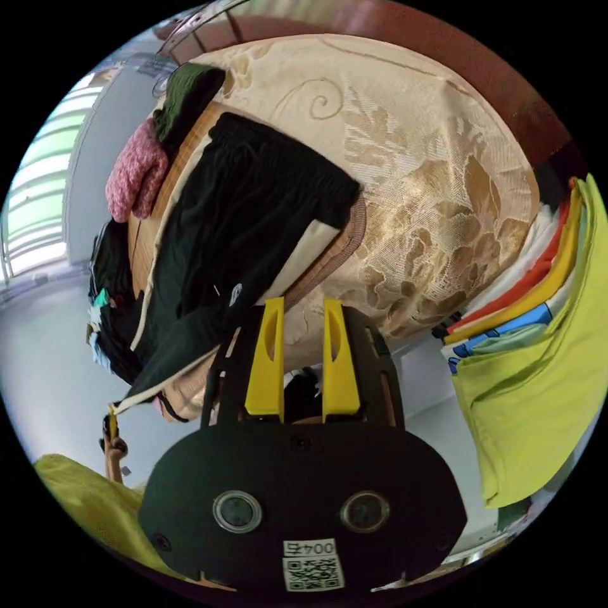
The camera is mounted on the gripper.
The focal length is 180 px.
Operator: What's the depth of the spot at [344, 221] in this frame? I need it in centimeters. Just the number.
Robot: 21.8
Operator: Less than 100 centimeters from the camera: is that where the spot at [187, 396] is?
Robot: Yes
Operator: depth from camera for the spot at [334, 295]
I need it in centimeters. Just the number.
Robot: 25.9
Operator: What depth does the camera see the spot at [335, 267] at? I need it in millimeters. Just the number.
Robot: 246
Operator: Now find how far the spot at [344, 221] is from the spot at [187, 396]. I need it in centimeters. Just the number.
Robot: 96.0
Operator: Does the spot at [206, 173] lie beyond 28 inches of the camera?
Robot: No
